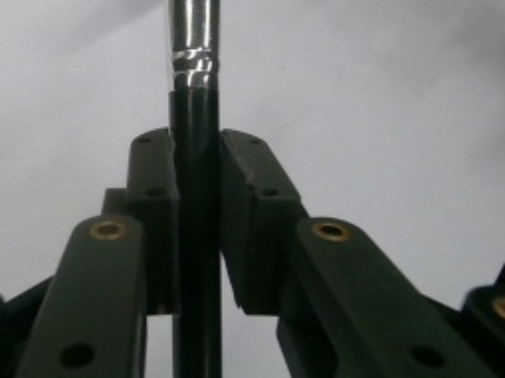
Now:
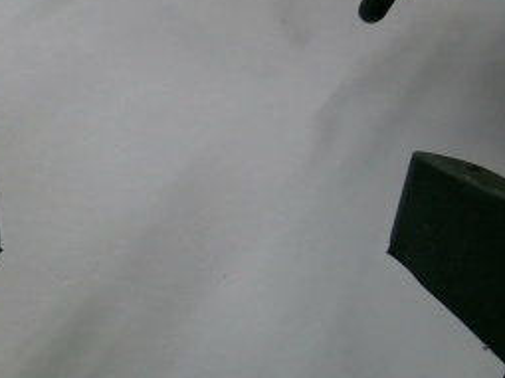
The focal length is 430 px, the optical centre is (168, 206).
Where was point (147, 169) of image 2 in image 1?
hidden
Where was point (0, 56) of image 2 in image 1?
[42, 79]
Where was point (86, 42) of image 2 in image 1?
[114, 73]
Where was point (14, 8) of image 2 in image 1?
[56, 40]
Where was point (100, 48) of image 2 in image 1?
[125, 79]
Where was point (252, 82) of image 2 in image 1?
[252, 117]
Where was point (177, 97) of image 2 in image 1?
hidden
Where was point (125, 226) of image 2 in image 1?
hidden
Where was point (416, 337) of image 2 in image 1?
hidden
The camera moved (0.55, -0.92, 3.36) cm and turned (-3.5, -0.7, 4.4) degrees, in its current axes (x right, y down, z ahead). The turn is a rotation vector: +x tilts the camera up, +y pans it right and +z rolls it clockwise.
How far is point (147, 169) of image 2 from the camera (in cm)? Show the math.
Same point in image 1: hidden, so can't triangulate
Estimated depth ≈ 18.0 cm
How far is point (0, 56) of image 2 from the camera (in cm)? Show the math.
Same point in image 1: (42, 79)
Lens distortion: small
Without the rotation = (42, 79) rotated by (3.5, 0.7, -4.4) degrees = (35, 61)
Shift in x = 35 − 0 = 35 px
Pixels from centre = 35 − 168 = -133 px
Depth = (focal length × move right − pixels from centre × move ahead) ÷ shift = (430 × 0.55 − (-133) × 3.36) ÷ 35 = (236.5 − (-446.88)) ÷ 35 = 683.38 ÷ 35 = 19.5 cm
